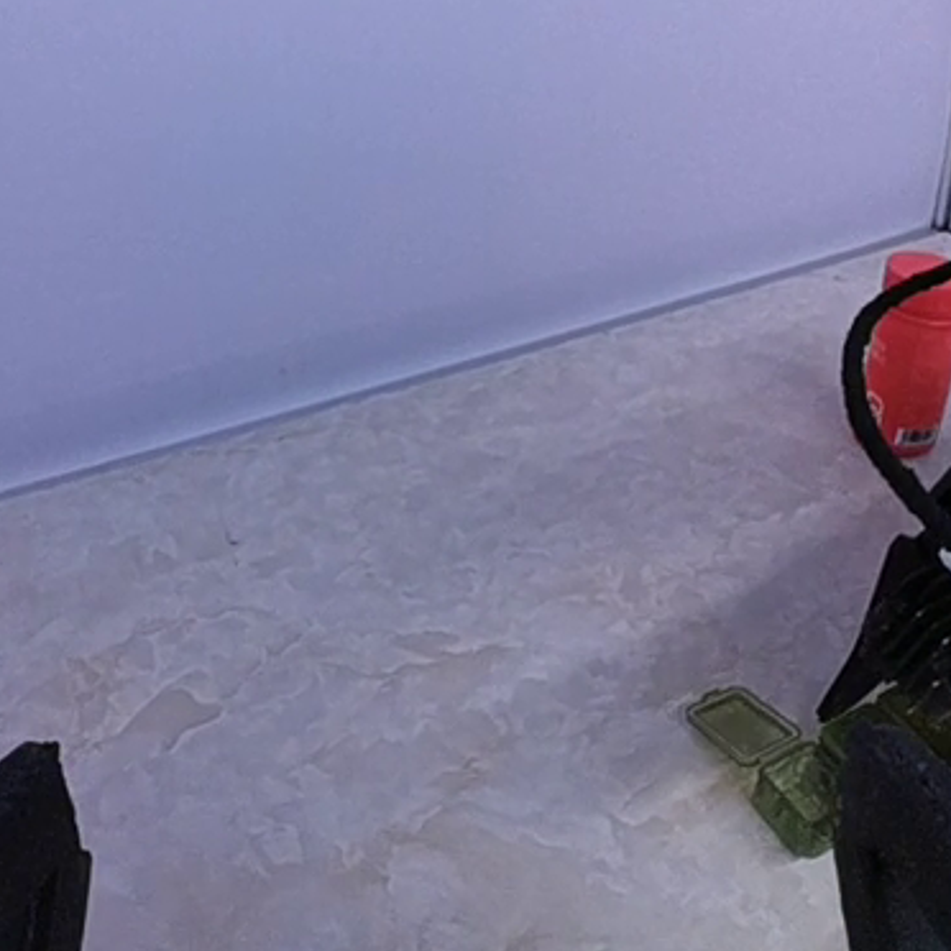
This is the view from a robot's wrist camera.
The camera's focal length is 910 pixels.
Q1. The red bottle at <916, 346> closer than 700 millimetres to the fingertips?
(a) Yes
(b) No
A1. a

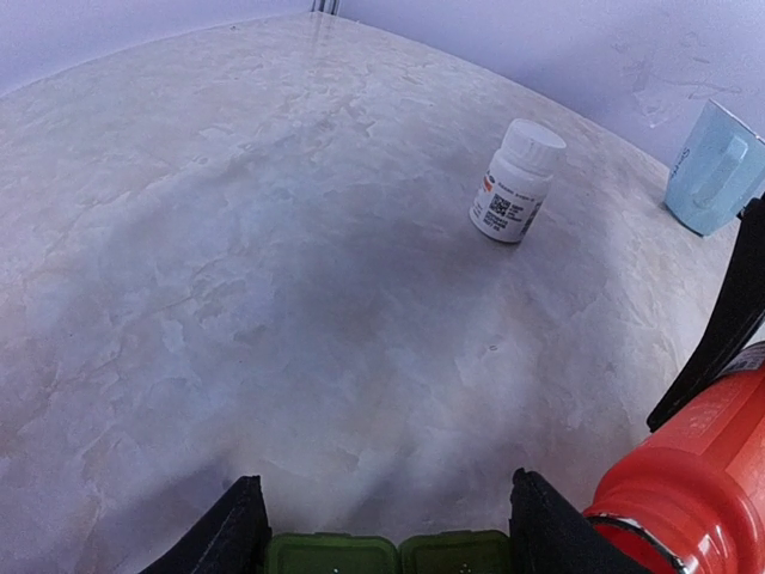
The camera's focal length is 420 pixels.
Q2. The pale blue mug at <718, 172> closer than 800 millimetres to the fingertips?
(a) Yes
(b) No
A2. a

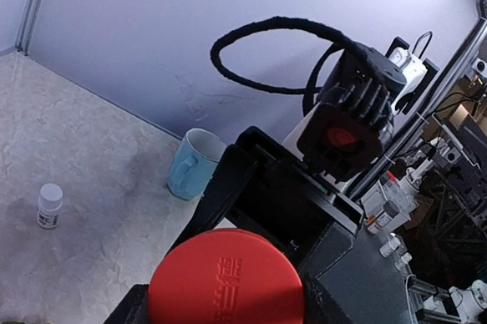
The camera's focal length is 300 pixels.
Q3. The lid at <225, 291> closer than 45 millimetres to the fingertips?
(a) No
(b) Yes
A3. b

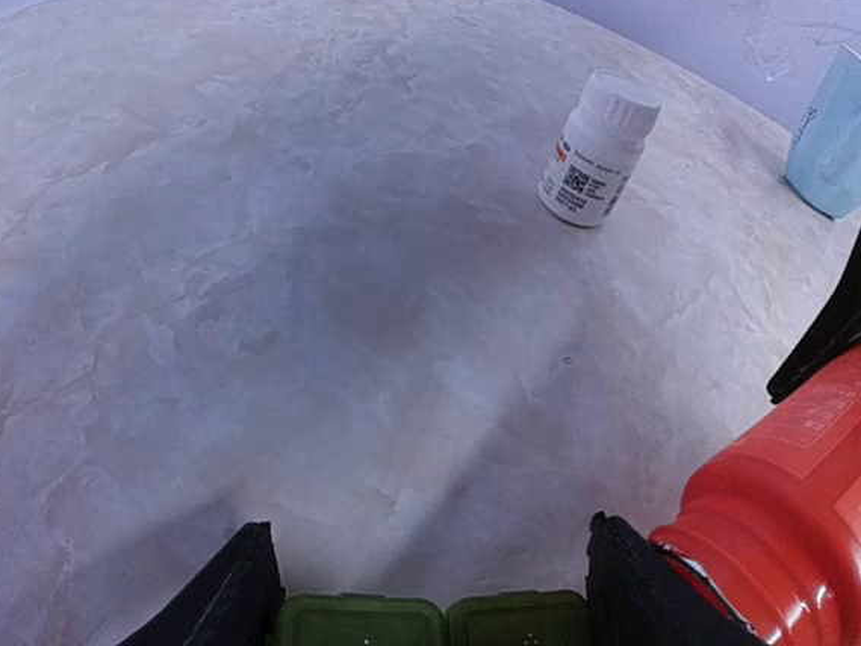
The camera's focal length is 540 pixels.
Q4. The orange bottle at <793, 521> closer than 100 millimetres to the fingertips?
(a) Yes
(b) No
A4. a

